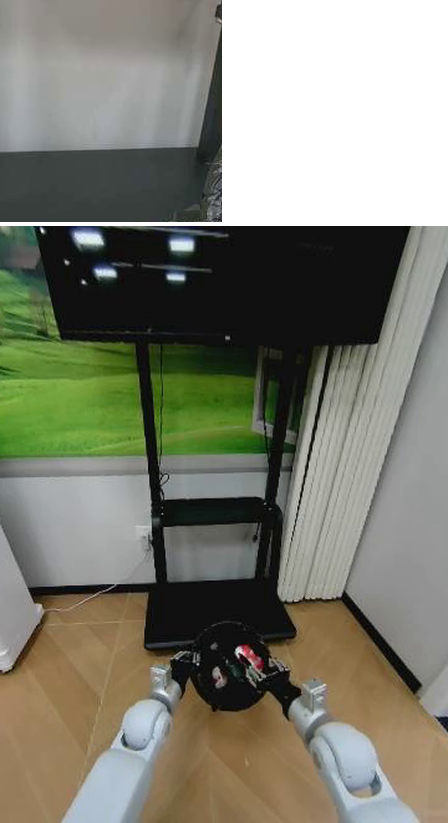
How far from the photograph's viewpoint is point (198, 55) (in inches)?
37.15

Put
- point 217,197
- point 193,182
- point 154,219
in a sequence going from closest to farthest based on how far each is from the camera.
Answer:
point 217,197 → point 154,219 → point 193,182

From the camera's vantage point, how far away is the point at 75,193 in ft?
2.421

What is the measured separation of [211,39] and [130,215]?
466 mm

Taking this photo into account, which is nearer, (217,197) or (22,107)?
(217,197)

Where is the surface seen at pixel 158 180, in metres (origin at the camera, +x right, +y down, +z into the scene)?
(0.094, 0.138, 0.812)

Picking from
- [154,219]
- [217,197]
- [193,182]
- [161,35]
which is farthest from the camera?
[161,35]

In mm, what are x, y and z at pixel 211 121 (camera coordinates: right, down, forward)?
(220, 23, 882)

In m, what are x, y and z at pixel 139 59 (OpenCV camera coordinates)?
(0.064, -0.113, 0.912)

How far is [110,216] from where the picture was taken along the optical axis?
68.3 centimetres

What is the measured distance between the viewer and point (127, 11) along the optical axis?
0.871 meters

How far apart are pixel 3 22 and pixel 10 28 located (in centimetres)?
1.4

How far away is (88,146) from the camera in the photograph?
0.952 m

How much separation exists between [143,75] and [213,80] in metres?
0.157

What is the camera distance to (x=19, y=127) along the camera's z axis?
2.945ft

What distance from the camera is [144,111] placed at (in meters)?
0.957

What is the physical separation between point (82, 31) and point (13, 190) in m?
0.341

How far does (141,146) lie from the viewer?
98.5 cm

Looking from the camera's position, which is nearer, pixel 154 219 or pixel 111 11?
pixel 154 219

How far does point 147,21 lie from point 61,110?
26.5cm

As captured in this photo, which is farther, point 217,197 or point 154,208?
point 154,208

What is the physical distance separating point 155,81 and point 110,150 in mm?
184

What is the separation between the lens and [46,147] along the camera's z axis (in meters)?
0.926
